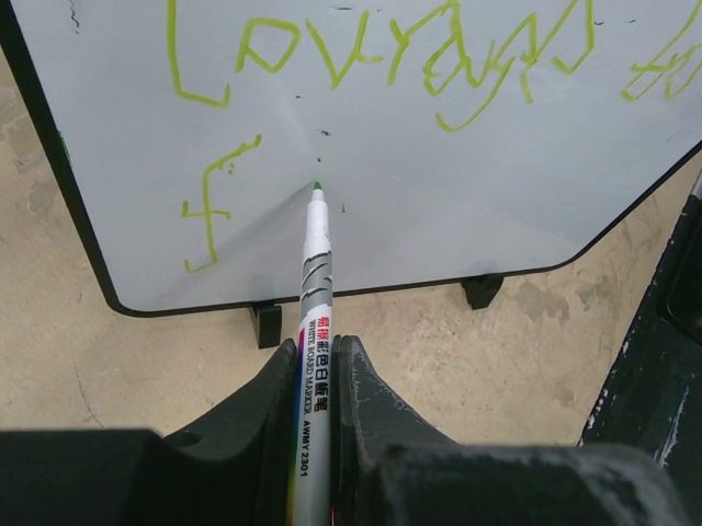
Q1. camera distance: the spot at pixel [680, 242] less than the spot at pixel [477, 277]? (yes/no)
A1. No.

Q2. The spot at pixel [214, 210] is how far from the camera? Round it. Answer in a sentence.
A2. Measured from the camera, the spot at pixel [214, 210] is 19 cm away.

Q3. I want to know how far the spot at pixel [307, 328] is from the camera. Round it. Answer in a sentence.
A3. From the viewpoint of this photo, the spot at pixel [307, 328] is 14 cm away.

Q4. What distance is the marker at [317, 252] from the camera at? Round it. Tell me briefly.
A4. The marker at [317, 252] is at a depth of 16 cm.

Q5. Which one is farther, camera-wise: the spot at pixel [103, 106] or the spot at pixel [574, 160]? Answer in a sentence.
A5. For the spot at pixel [103, 106] versus the spot at pixel [574, 160], the deeper object is the spot at pixel [574, 160].

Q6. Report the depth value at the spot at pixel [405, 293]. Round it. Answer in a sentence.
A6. From the viewpoint of this photo, the spot at pixel [405, 293] is 32 cm away.

